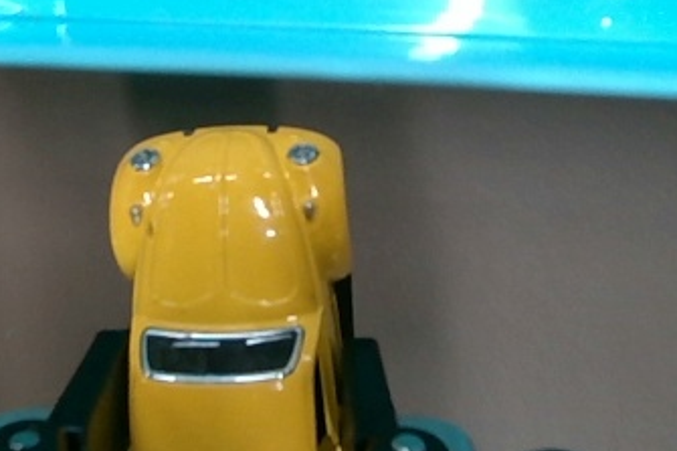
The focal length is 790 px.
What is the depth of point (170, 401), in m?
0.138
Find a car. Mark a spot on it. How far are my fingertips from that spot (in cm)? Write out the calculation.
Where the fingertips would meet: at (236, 408), depth ≈ 16.4 cm
Car: at (223, 369), depth ≈ 13.9 cm
Forward = object depth - fingertip depth = 13.9 - 16.4 = -2.5 cm
Right of the fingertips ≈ -0.1 cm
Down from the fingertips ≈ -1.7 cm
Distance = √(forward² + right² + down²) = √((-2.5)² + (-0.1)² + (-1.7)²) = 3.0 cm
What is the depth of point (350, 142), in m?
0.262
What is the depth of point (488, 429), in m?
0.267
